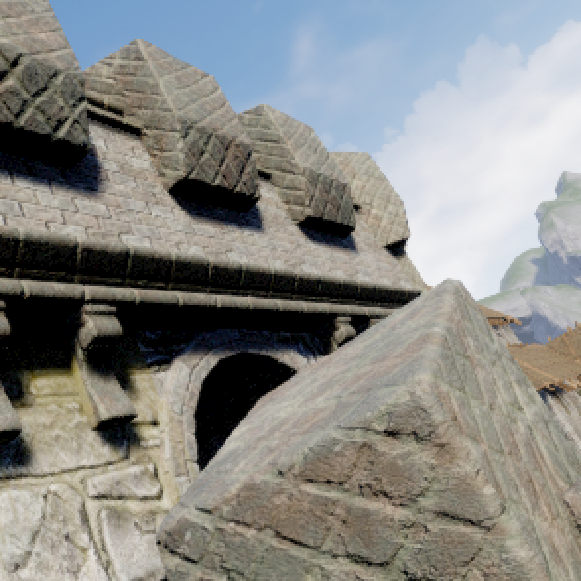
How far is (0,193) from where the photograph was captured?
4.26 m

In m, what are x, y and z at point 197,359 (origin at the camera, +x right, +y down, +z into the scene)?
(-0.87, 0.62, 5.70)

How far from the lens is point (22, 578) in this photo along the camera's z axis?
3.40 metres

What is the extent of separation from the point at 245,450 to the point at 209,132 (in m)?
4.47

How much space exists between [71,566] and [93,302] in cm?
180

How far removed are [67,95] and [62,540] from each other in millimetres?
3372

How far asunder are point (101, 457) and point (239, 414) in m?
3.25

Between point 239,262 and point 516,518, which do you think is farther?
point 239,262

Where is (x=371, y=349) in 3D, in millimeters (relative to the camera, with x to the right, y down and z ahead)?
(343, 262, 2985)

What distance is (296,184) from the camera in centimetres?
832

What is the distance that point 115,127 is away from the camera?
20.0 feet

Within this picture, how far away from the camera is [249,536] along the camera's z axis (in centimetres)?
236

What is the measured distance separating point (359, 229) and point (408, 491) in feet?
27.5

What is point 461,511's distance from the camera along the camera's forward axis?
1.99 metres

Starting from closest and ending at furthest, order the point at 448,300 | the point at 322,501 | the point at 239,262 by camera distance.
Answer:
the point at 322,501 → the point at 448,300 → the point at 239,262

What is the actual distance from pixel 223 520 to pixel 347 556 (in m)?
0.51

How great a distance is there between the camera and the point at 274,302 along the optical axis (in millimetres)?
6745

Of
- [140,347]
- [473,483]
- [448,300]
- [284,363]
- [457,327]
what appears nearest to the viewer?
[473,483]

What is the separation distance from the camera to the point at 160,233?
18.5 ft

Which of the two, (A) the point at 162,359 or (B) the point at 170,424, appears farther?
(A) the point at 162,359

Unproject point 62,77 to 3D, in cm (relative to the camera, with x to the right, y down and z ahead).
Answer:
(-188, -176, 488)

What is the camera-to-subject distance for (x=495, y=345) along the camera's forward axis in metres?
3.00

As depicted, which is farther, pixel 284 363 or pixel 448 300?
pixel 284 363
